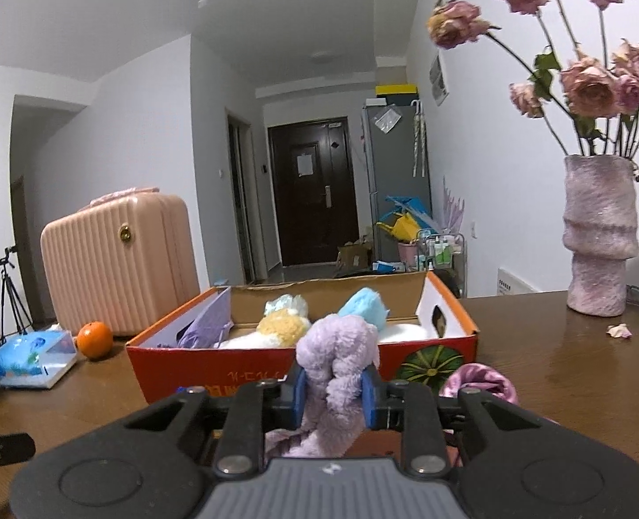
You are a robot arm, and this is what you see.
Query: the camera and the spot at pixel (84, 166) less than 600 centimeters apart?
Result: yes
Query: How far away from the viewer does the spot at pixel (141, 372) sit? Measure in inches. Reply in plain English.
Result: The distance between the lens and the spot at pixel (141, 372) is 11.0 inches.
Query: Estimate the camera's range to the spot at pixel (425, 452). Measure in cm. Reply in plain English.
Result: In this image, the depth of the spot at pixel (425, 452) is roughly 5.7 centimeters.
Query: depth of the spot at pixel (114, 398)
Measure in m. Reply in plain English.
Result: From the viewpoint of this photo, the spot at pixel (114, 398) is 0.306 meters away.
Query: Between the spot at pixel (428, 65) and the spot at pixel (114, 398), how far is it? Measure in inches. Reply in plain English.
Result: Going straight from the spot at pixel (114, 398) to the spot at pixel (428, 65) covers 106.2 inches.
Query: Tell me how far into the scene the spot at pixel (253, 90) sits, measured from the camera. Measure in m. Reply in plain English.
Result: The camera sees the spot at pixel (253, 90) at a depth of 4.145 meters.
